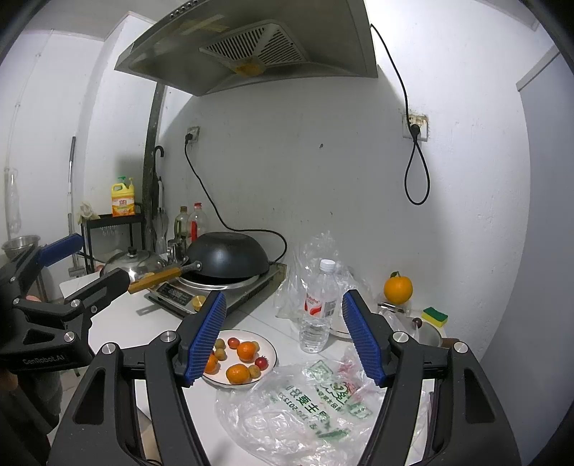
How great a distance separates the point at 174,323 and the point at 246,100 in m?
0.906

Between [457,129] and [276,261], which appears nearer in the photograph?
[457,129]

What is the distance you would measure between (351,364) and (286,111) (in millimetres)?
852

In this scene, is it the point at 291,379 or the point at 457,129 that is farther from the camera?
the point at 457,129

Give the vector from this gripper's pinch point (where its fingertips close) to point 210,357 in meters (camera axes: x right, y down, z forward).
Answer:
(-0.142, 0.204, 0.233)

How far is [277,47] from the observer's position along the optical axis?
1.824 feet

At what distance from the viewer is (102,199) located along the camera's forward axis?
3.065 ft

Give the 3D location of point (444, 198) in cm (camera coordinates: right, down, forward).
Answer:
(53.1, -11.7, 57.9)

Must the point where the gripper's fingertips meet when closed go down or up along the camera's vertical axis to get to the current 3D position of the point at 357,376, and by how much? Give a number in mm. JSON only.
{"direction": "down", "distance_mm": 229}

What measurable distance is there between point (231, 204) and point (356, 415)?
2.855 ft

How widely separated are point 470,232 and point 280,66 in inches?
37.37

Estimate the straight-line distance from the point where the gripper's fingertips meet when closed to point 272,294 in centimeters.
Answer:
66.2

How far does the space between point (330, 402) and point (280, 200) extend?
68.9cm

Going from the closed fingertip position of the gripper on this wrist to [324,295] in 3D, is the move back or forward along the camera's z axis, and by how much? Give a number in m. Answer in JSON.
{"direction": "forward", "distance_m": 0.310}

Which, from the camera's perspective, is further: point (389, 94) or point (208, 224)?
point (208, 224)

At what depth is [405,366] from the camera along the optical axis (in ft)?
0.202

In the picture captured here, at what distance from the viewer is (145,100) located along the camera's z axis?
3.313 ft

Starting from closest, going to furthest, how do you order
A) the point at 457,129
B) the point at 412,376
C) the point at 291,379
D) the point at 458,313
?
the point at 412,376, the point at 291,379, the point at 457,129, the point at 458,313

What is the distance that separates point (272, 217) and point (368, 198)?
372 millimetres

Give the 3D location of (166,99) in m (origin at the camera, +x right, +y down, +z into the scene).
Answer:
(-0.745, -0.857, 1.072)

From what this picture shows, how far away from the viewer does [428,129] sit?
56.4 centimetres

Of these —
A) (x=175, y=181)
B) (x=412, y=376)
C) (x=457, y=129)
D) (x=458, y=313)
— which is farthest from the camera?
(x=175, y=181)

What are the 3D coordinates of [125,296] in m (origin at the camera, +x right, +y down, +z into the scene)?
(-0.528, 0.211, 0.577)

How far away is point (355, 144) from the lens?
68.7 centimetres

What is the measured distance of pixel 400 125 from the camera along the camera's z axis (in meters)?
0.607

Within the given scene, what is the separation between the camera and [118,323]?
43.8 centimetres

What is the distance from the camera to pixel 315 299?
44.4 cm
